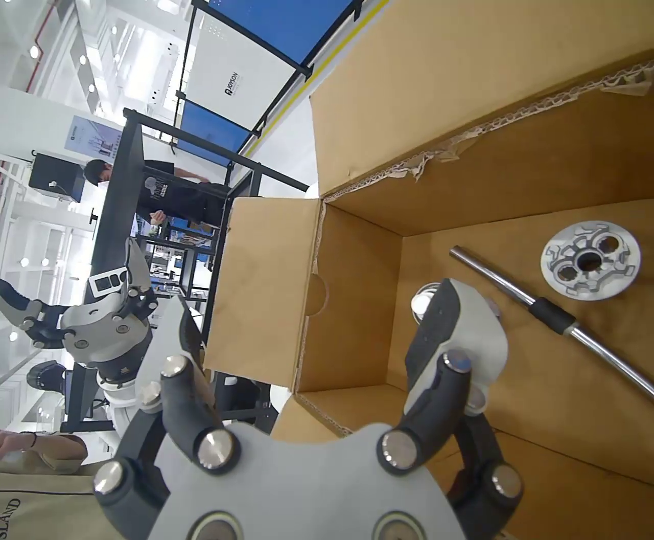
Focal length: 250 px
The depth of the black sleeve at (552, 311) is 0.201 m.
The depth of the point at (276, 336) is 0.285 m.
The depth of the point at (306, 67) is 2.225 m.
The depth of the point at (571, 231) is 0.170 m.
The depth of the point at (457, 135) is 0.160 m.
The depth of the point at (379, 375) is 0.338 m.
